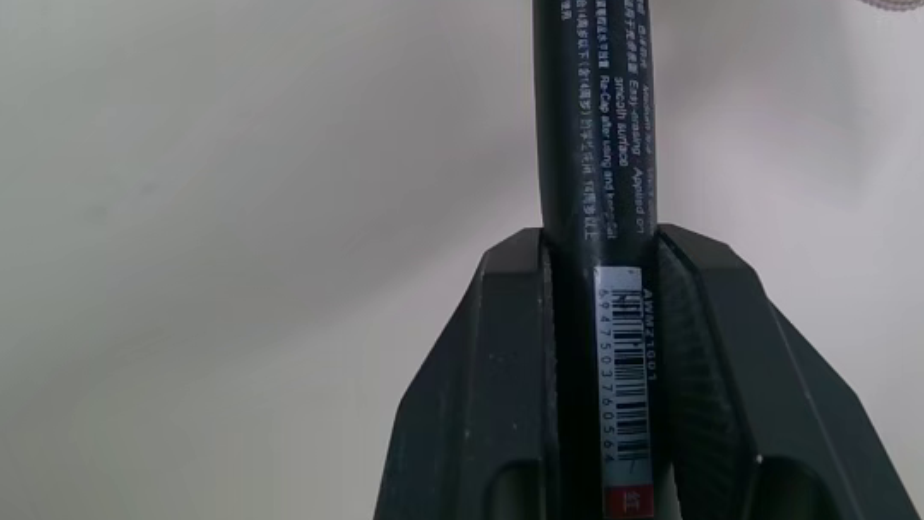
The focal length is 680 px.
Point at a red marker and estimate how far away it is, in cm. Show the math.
Pixel: (591, 23)
Edge pixels: (541, 187), (655, 181)
Size in pixels = √((655 - 541)² + (187 - 181)²) = 114 px
Physical size ≈ 1.5 cm
Depth = focal length × physical size / size in pixels = 680 × 1.5 / 114 = 8.9 cm
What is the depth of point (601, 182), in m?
0.085
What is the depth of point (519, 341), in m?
0.065
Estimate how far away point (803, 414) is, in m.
0.060
